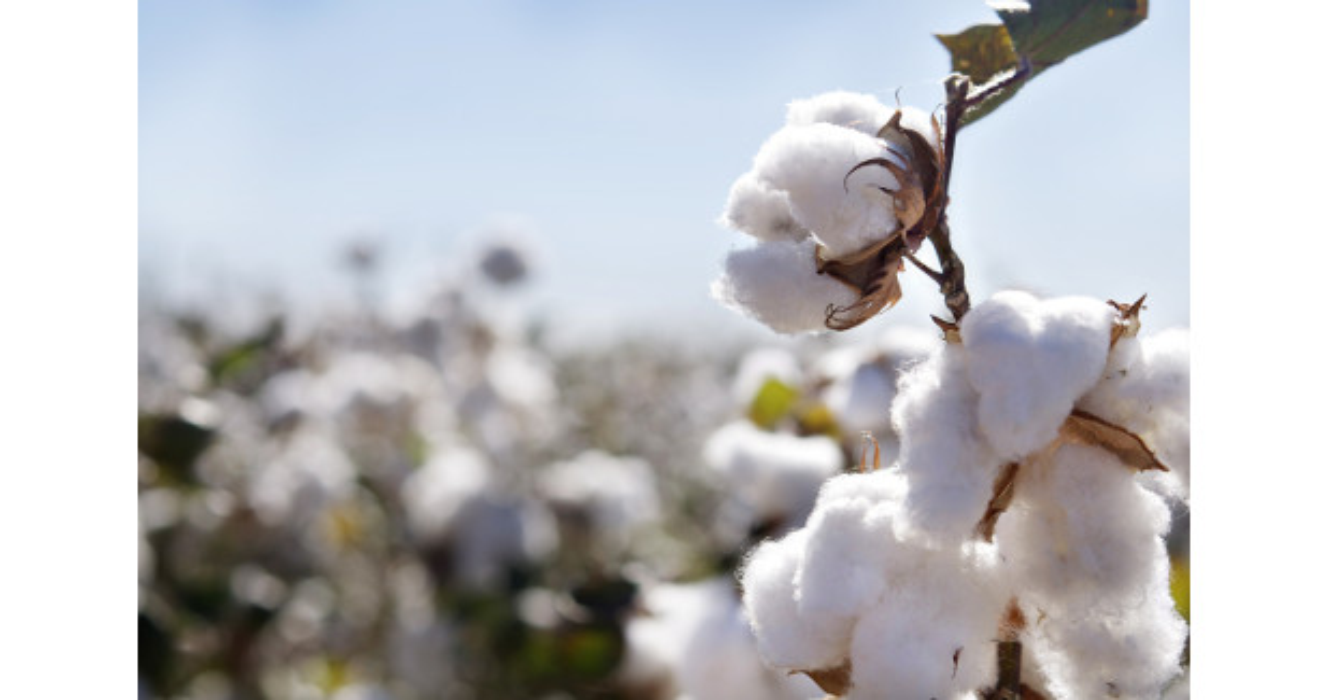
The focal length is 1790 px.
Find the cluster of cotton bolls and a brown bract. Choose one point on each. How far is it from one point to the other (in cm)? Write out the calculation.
Cluster of cotton bolls: at (812, 210), depth ≈ 45.3 cm
Brown bract: at (898, 242), depth ≈ 45.7 cm
Gap across the image ≈ 2.4 cm
Depth gap = 45.7 - 45.3 = 0.4 cm
Straight-line distance = sqrt(gap across the image^2 + depth gap^2) = sqrt(2.4^2 + 0.4^2) = 2.4 cm
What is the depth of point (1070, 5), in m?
0.475
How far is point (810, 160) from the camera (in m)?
0.449
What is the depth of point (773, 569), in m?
0.496
